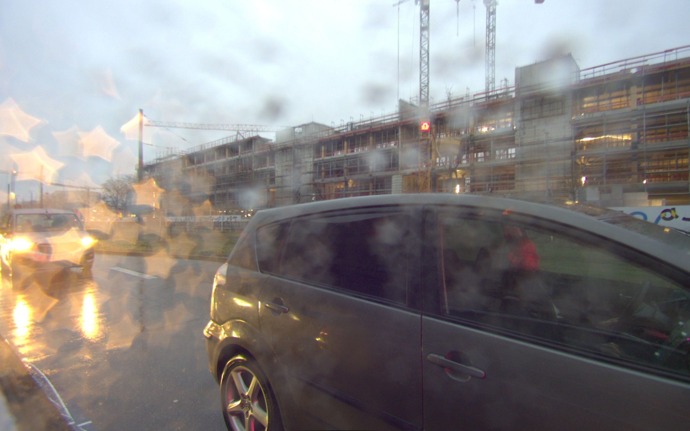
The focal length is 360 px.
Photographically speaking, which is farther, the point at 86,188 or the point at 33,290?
the point at 86,188

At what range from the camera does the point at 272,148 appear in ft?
234

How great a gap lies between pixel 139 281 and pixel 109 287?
0.81 metres

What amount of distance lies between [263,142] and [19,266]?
73472 mm

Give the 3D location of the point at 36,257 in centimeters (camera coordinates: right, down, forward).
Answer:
(-779, 107, 922)

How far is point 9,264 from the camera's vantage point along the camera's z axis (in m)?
9.23

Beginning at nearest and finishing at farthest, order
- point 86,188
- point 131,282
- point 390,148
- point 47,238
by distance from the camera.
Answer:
point 131,282
point 47,238
point 86,188
point 390,148

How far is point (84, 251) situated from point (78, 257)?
0.72ft

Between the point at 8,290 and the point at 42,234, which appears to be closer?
the point at 8,290

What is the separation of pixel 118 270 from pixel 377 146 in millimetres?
49104

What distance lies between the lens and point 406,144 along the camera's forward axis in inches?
2154

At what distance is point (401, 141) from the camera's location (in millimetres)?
53608

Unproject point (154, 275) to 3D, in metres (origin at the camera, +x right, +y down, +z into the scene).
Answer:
(-4.85, 1.56, 9.40)

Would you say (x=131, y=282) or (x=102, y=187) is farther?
(x=102, y=187)

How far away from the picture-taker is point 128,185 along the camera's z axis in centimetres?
3055

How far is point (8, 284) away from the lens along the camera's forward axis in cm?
877

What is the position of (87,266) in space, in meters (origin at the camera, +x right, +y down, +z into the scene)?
(-6.94, 1.41, 9.88)

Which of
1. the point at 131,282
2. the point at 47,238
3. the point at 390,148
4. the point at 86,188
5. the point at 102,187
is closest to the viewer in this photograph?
the point at 131,282

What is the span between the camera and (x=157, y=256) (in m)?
13.8

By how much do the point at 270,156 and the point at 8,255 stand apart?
68370 millimetres

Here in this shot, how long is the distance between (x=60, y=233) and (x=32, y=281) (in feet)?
4.49

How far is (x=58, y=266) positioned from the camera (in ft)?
31.3

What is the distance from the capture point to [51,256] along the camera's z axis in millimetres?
9377
